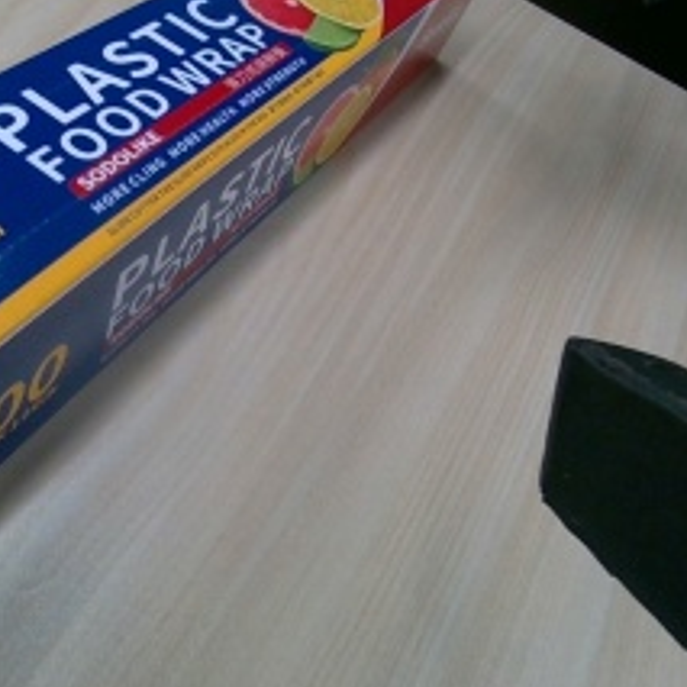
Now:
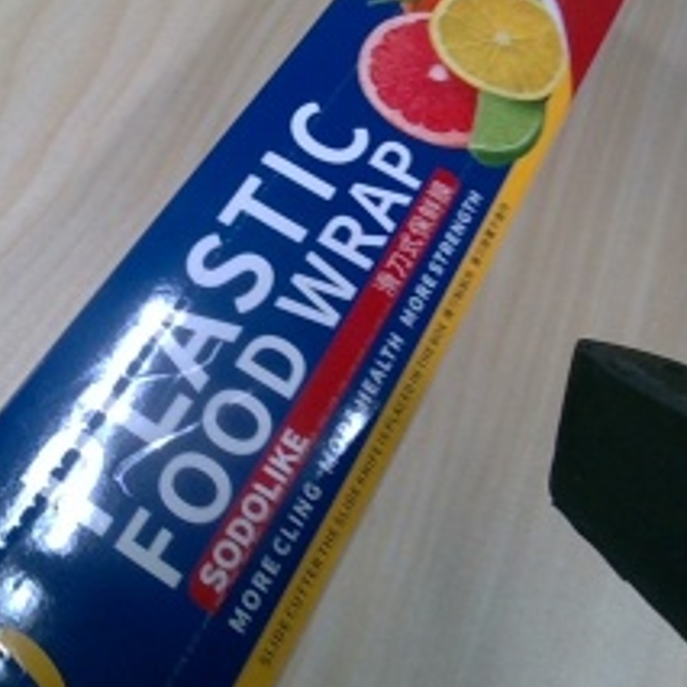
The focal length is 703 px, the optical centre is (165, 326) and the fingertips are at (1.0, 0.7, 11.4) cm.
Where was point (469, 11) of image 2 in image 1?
out of view
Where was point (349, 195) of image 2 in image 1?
[218, 41]
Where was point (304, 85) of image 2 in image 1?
out of view
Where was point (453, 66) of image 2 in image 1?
[302, 1]
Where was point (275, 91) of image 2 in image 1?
out of view
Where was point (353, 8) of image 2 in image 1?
out of view
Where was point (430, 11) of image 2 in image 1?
out of view
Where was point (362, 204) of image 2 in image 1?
[225, 47]
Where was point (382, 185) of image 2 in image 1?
[240, 41]
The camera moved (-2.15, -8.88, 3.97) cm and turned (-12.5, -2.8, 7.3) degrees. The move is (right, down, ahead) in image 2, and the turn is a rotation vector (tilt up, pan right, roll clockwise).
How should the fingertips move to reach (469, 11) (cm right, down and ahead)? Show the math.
Same point in image 1: out of view, so can't triangulate
Estimated depth ≈ 13.9 cm
Right of the camera = (x - centre x) * depth / focal length = (469 - 165) * 13.9 / 703 = 6.0 cm
Down from the camera = (y - centre y) * depth / focal length = (11 - 326) * 13.9 / 703 = -6.2 cm
Offset = (right, down, depth) - fingertips = (6.0, -6.2, 13.9) - (1.0, 0.7, 11.4) = (5.0, -6.9, 2.5) cm
Would the fingertips close on that exact spot? no
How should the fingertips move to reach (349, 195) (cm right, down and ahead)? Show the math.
Same point in image 1: (218, 41)
Lens distortion: small
Without the rotation = (218, 41) rotated by (12.5, 2.8, -7.3) degrees = (209, -167)
Disparity in y = -167 - 195 = -362 px
Pixels from centre = -167 - 326 = -493 px
Depth = (focal length * move down - pixels from centre * move ahead) / disparity = (703 * (-8.88) - (-493) * 3.97) / (-362) = (-6242.64 - (-1957.21)) / (-362) = -4285.43 / (-362) = 11.8 cm
Right of the camera = (x - centre x) * depth / focal length = (349 - 165) * 11.8 / 703 = 3.1 cm
Down from the camera = (y - centre y) * depth / focal length = (195 - 326) * 11.8 / 703 = -2.2 cm
Offset = (right, down, depth) - fingertips = (3.1, -2.2, 11.8) - (1.0, 0.7, 11.4) = (2.1, -2.9, 0.4) cm
Would the fingertips close on that exact spot? no
